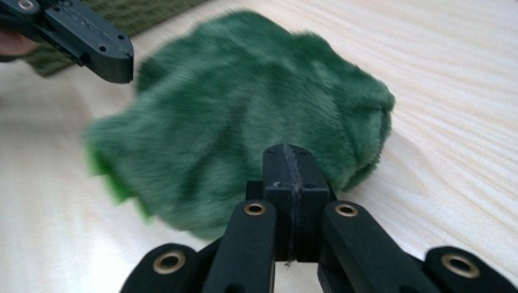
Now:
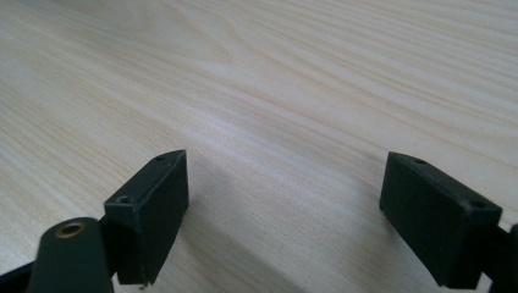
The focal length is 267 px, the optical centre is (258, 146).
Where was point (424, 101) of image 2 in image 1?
out of view
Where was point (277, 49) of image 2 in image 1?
[472, 188]
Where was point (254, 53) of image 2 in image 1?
[448, 188]
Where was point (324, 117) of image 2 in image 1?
out of view
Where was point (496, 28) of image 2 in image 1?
out of view
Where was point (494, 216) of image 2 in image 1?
on the gripper
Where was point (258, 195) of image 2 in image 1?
out of view
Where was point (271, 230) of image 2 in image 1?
out of view
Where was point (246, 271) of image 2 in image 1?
out of view
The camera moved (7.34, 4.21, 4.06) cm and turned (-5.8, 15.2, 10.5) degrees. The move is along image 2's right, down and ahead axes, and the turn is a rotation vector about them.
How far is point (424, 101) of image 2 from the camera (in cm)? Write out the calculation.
In image 1: out of view, so can't triangulate
Depth by eye ≈ 13.0 cm
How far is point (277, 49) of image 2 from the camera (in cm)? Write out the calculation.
In image 1: (472, 188)
Lens distortion: small
Corrected for the turn = (472, 188) rotated by (5.8, -15.2, -10.5) degrees = (375, 129)
Parallax in x = 375 - 277 = 98 px
Pixels from centre = 375 - 258 = 117 px
Depth = (focal length × move right - pixels from centre × move ahead) / parallax = (267 × 7.34 - 117 × 4.06) / 98 = (1959.78 - 475.02) / 98 = 1484.76 / 98 = 15.2 cm
